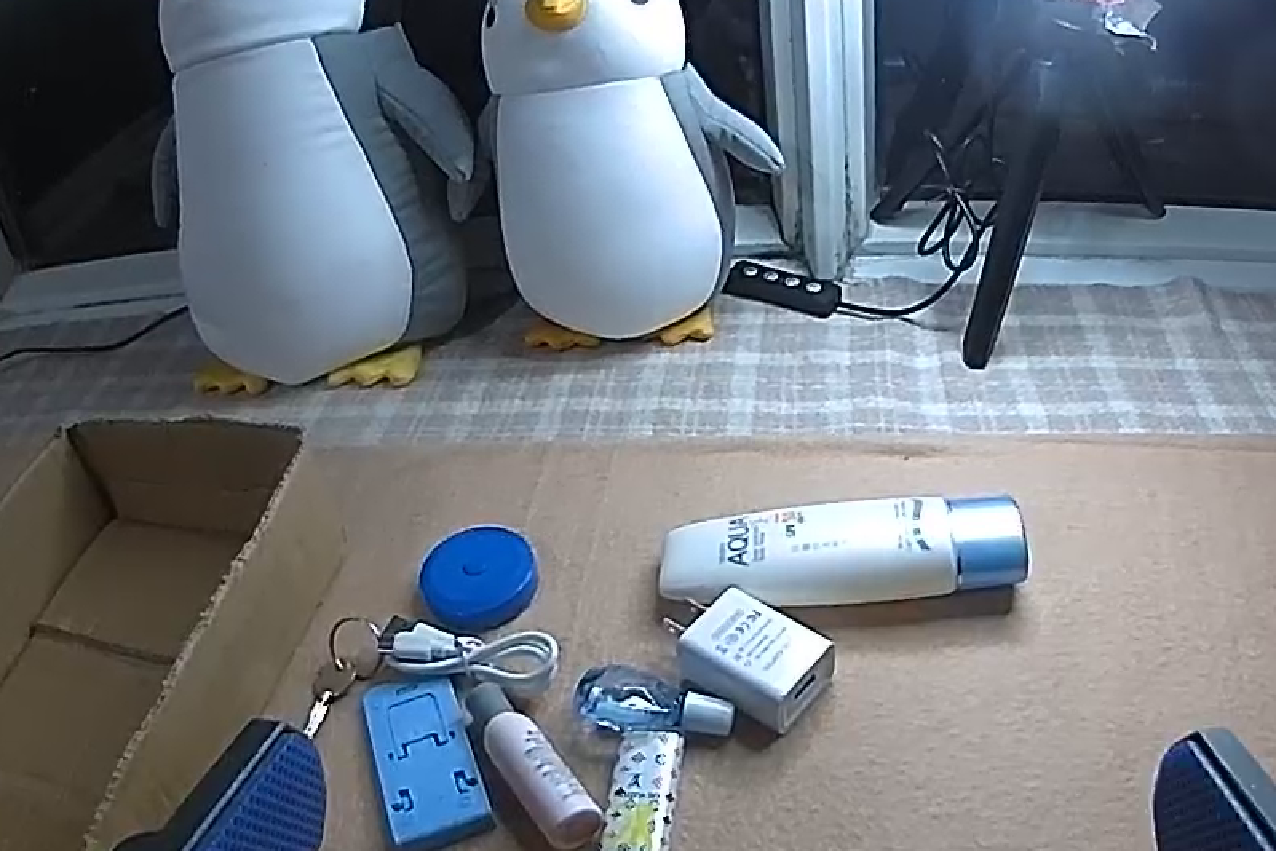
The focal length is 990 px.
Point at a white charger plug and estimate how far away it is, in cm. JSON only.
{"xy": [751, 660], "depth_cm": 34.1}
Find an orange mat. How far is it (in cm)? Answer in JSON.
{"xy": [1209, 666], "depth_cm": 34.6}
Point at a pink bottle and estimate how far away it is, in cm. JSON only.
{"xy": [535, 773], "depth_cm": 31.4}
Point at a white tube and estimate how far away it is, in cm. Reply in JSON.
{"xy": [840, 551], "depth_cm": 37.5}
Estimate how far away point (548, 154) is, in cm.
47.1
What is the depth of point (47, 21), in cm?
53.7
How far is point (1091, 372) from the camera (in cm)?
49.6
